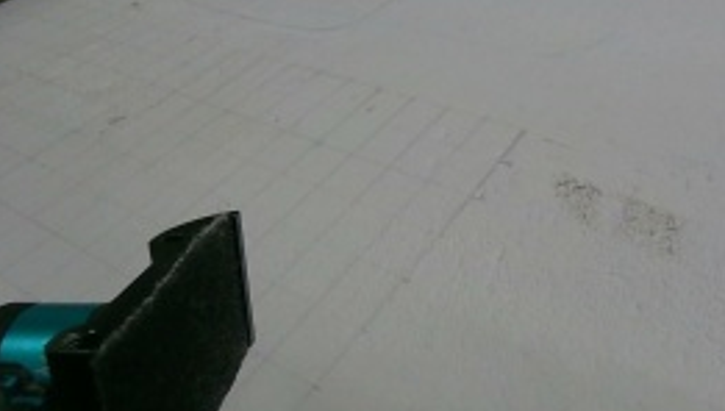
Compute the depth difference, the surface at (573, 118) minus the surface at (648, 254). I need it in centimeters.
6
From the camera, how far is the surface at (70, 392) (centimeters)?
6
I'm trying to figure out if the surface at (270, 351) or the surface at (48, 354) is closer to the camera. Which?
surface at (48, 354)
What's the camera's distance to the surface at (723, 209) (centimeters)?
21
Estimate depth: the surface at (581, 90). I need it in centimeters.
27
